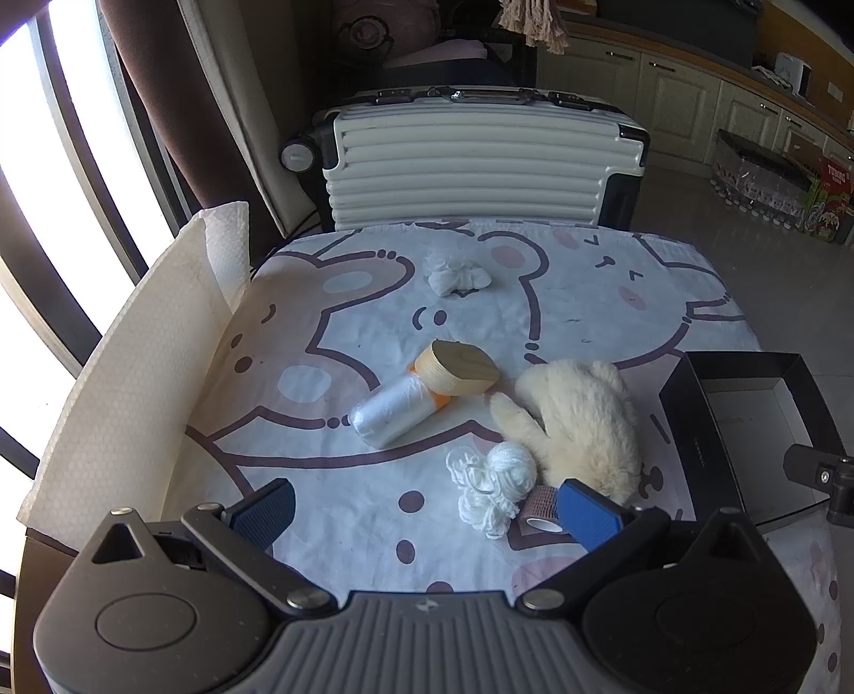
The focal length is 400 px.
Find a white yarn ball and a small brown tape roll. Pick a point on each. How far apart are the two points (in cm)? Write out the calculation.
White yarn ball: pixel (504, 479), depth: about 28.4 cm
Small brown tape roll: pixel (542, 514), depth: about 27.3 cm
Difference across the image: about 3.7 cm
Depth difference = 28.4 - 27.3 = 1.1 cm
Total distance = sqrt(difference across the image^2 + depth difference^2) = sqrt(3.7^2 + 1.1^2) = 3.9 cm
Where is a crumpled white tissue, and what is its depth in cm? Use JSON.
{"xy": [457, 273], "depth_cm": 45.4}
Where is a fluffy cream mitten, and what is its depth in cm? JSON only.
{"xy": [582, 422], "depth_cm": 28.1}
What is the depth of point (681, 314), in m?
0.441
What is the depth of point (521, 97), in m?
0.449
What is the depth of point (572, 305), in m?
0.453
